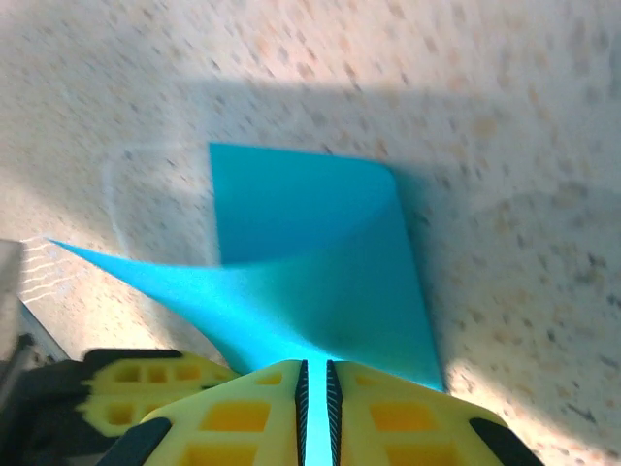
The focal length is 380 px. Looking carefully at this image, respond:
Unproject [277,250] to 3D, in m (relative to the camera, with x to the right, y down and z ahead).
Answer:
(-0.011, 0.005, 0.129)

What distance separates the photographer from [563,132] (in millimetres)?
67

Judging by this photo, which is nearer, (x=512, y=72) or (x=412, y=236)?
(x=512, y=72)

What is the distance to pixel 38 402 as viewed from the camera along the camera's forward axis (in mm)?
134

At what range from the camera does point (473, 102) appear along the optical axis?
75 millimetres

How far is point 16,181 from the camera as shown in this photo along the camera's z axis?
0.355 meters

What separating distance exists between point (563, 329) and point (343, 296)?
0.169 ft

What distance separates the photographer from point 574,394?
3.09 inches

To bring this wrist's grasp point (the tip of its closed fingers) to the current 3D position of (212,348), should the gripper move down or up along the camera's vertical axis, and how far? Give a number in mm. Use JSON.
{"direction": "down", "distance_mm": 19}

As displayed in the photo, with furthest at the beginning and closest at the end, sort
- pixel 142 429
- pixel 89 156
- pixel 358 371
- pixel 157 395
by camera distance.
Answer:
pixel 89 156, pixel 157 395, pixel 358 371, pixel 142 429

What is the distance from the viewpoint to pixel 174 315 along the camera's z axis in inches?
7.91

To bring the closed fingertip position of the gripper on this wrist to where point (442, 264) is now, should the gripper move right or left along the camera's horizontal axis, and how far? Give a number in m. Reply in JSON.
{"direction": "right", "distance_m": 0.030}

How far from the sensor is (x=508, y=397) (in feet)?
0.291

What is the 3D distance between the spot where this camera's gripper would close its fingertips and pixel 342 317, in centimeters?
2.0

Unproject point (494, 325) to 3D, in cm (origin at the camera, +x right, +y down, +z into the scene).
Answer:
(4.1, 2.0, 8.6)

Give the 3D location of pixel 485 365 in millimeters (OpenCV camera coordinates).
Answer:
(41, 31, 90)

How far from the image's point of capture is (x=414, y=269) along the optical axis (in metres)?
0.095

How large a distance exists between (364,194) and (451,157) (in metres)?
0.025

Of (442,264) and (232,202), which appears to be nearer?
(442,264)

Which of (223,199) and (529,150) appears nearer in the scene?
(529,150)

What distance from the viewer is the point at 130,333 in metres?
0.261

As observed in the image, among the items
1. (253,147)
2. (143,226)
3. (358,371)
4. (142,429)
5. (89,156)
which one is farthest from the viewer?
(89,156)

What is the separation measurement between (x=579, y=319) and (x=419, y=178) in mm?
43

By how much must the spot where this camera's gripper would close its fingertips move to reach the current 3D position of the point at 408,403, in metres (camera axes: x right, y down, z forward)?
(0.016, -0.004, -0.024)

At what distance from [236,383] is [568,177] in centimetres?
7.4

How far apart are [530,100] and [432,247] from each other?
3.7 centimetres

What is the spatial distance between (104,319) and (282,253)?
23.2 cm
